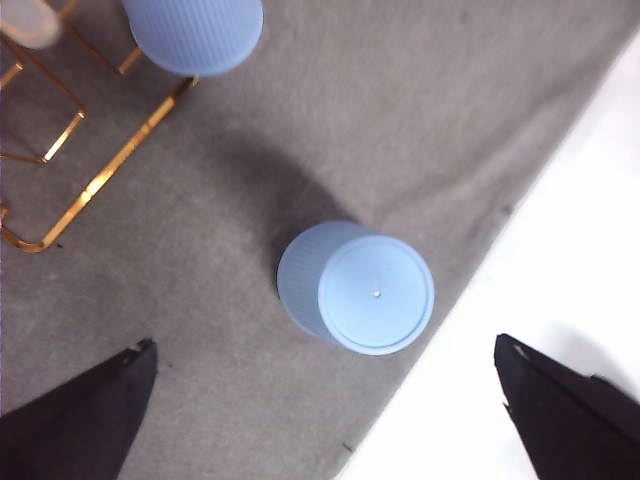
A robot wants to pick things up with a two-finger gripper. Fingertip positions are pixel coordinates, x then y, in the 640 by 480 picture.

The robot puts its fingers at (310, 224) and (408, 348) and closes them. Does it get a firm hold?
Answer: Yes

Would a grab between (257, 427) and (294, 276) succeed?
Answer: No

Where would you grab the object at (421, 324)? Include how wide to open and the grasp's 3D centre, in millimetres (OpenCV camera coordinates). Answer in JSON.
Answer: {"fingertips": [[333, 360], [368, 216]], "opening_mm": 79, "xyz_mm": [13, 25, 242]}

